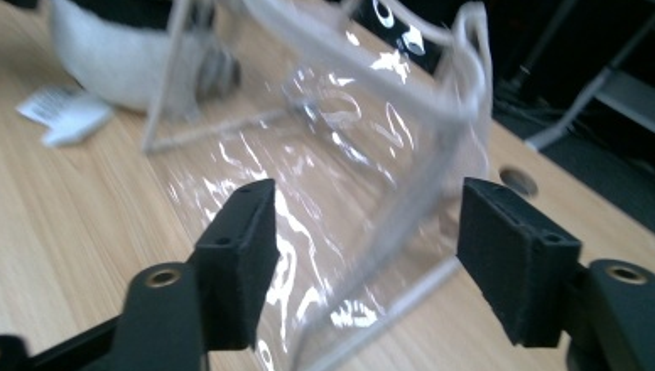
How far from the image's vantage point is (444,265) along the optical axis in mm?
328

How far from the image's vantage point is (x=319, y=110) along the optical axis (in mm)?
441

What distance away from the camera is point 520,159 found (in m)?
0.465

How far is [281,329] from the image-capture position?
0.851ft

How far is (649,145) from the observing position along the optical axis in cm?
171.0

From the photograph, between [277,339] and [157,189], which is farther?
[157,189]

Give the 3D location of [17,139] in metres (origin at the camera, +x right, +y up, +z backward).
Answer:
(-0.266, 0.040, -0.320)

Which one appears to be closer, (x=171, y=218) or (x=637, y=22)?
(x=171, y=218)

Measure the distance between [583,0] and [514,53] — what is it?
337 mm

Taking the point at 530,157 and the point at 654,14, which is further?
the point at 654,14

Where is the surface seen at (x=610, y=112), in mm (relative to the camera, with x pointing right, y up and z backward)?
(1380, 358, -1733)

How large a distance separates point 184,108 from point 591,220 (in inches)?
18.62

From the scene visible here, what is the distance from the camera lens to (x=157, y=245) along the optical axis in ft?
0.925

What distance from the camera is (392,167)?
40.1 centimetres

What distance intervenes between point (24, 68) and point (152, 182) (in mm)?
209

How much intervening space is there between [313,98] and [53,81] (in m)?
0.273

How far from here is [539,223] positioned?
0.073 metres

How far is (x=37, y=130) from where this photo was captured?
33.1 cm

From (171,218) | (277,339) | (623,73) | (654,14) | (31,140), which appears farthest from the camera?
(623,73)

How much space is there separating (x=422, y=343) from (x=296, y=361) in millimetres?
97

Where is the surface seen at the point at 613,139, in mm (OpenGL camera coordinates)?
(1438, 233, -1787)

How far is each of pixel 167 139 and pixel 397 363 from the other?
0.928 ft

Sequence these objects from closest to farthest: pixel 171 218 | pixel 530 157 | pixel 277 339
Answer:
1. pixel 277 339
2. pixel 171 218
3. pixel 530 157
